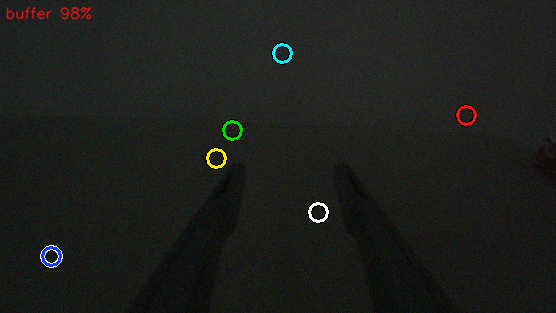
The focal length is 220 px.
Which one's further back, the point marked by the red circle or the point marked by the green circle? The point marked by the red circle.
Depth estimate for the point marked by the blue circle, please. 5.3 in.
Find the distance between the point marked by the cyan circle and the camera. 18.9 in.
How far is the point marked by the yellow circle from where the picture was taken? 9.6 in.
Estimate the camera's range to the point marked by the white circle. 7.6 in.
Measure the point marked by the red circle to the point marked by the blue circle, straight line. 35.7 in.
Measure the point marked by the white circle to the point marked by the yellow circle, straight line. 4.9 in.
